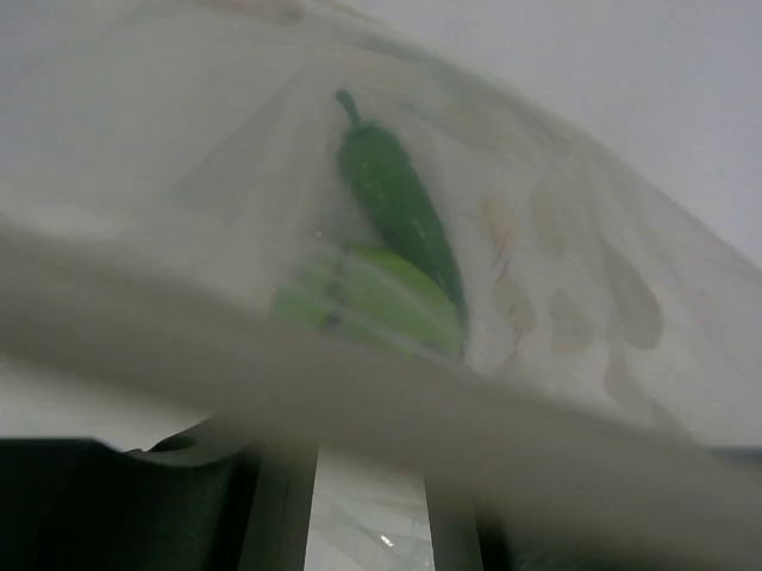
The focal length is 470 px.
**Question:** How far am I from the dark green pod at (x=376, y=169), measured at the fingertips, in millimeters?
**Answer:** 150 mm

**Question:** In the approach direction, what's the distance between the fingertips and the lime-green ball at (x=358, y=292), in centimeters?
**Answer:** 9.3 cm

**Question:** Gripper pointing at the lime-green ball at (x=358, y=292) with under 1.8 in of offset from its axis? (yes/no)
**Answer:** no

